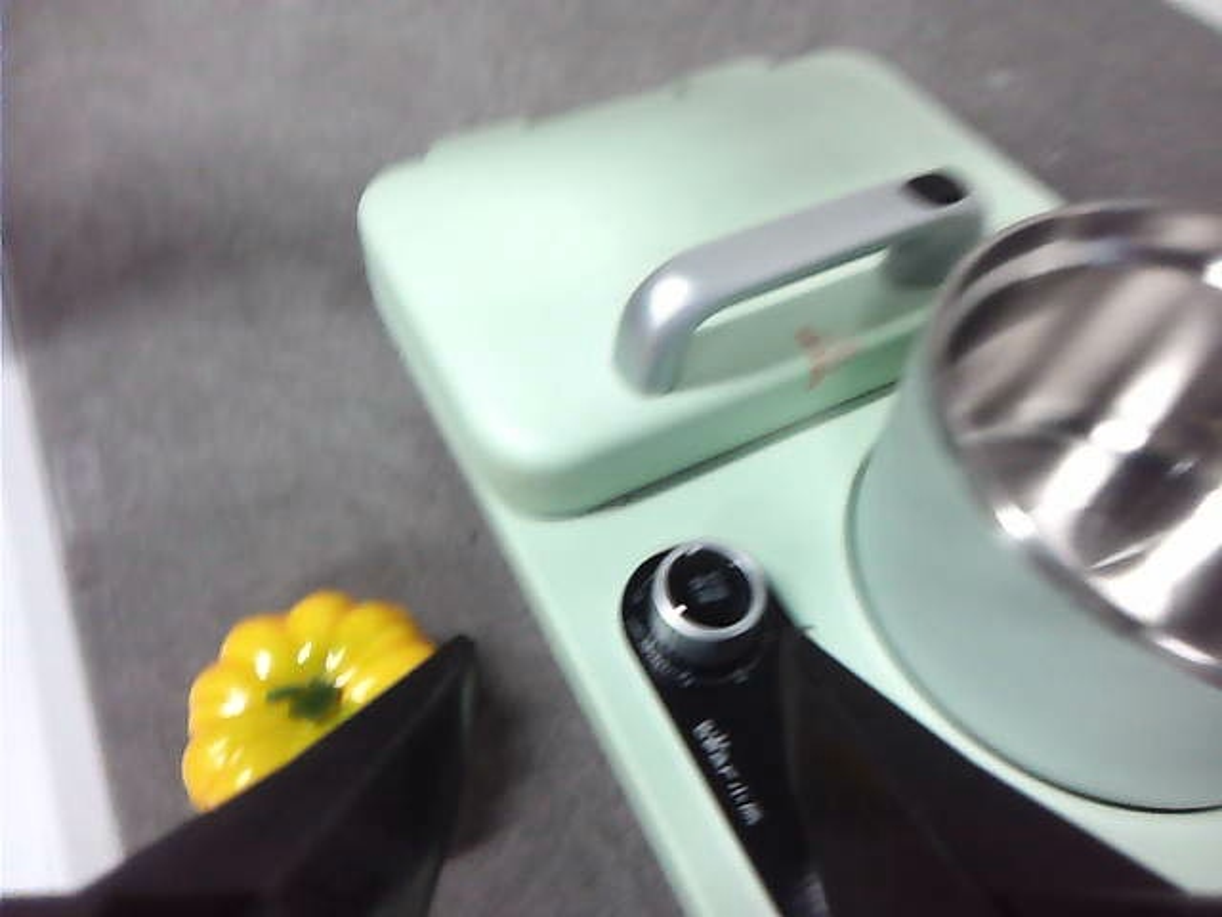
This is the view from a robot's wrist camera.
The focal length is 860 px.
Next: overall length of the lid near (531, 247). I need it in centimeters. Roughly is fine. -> 25 centimetres
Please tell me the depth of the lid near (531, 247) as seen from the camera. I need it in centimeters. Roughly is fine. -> 32 centimetres
